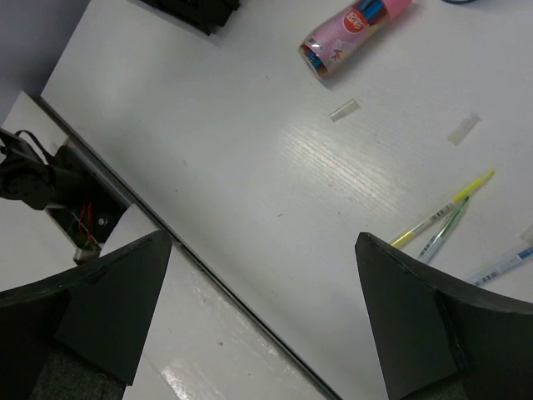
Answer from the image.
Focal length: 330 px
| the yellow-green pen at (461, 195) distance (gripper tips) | 24.5 cm |
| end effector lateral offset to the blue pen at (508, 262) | 21.3 cm to the right |
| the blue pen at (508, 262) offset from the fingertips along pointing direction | 6.0 cm |
